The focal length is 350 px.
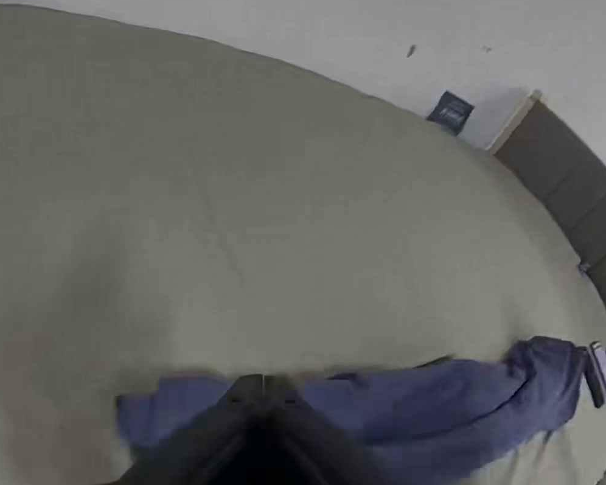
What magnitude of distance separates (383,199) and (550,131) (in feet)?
3.26

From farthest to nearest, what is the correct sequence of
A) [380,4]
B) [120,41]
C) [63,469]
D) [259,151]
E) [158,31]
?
[380,4]
[158,31]
[120,41]
[259,151]
[63,469]

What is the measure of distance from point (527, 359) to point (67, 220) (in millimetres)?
608

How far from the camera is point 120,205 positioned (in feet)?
1.04

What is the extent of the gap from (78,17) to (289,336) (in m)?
0.88

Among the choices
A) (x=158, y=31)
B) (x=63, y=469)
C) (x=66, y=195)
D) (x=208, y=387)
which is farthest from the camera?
(x=158, y=31)

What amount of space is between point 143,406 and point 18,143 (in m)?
0.33

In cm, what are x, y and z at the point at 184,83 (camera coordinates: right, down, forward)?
(-20.7, -28.7, 55.0)

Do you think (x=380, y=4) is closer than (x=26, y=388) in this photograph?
No

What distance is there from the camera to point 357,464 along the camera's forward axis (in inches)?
2.54

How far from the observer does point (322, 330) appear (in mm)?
340

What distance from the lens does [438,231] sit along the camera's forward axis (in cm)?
59.5

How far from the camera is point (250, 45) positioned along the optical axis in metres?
0.86

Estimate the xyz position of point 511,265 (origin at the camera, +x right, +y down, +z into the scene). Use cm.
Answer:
(45.5, 5.1, 66.7)

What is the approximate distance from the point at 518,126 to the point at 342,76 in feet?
2.53

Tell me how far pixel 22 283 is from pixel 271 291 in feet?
0.76

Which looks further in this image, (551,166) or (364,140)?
(551,166)

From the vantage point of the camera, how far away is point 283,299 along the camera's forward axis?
0.34 m

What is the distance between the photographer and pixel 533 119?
1119mm

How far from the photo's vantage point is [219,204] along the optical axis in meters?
0.38

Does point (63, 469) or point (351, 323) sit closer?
point (63, 469)

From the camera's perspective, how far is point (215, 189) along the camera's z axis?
39.7 cm

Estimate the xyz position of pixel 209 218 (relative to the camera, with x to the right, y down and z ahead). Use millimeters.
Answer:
(-101, -26, 363)
